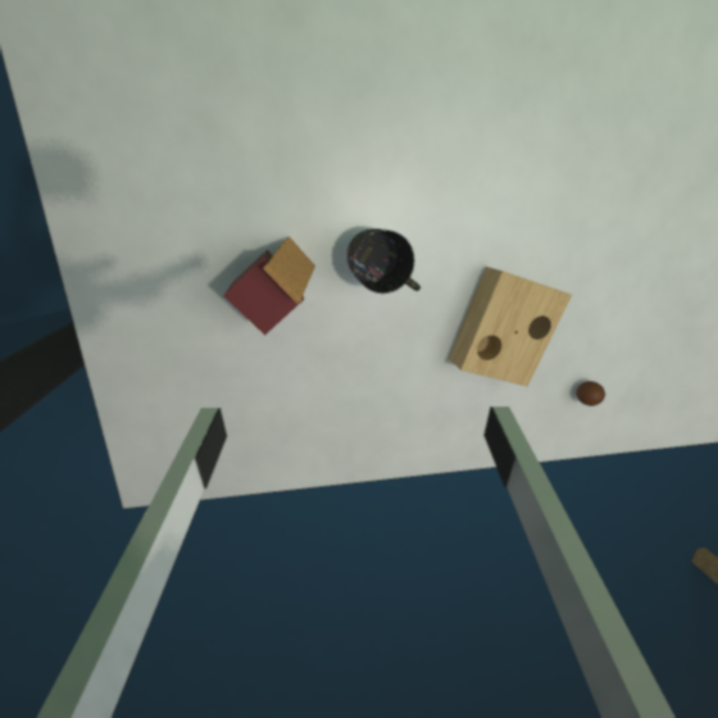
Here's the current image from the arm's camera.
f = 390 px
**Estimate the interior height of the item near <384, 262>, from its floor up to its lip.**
7 cm

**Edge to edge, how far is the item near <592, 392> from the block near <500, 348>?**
12 cm

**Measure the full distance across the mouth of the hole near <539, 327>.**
4 cm

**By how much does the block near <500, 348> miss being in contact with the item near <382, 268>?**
10 cm

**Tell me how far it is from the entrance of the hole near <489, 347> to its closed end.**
4 cm

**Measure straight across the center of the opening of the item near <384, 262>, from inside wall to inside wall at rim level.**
7 cm

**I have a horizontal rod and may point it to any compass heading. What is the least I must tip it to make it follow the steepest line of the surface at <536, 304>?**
0°

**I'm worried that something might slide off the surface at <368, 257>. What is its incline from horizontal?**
0°

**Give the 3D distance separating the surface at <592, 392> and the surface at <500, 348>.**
20 cm

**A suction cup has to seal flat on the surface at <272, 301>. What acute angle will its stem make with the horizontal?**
90°

